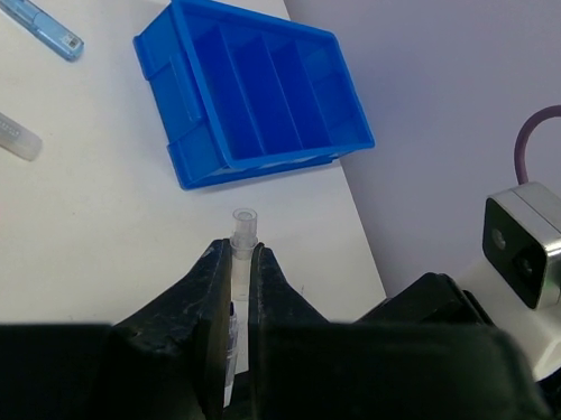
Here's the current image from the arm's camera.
I'm wondering how far the surface at 272,124 is from the surface at 345,105.
Answer: ~164 mm
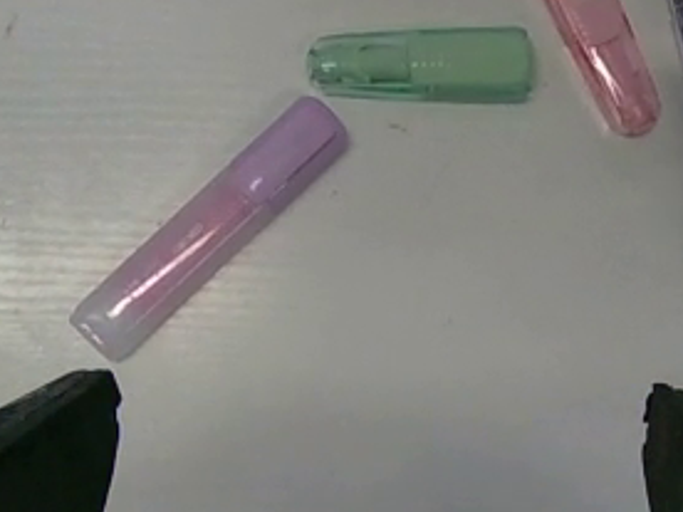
I'm wondering how far the surface at 669,490 is from the surface at 666,322.
Answer: ~256 mm
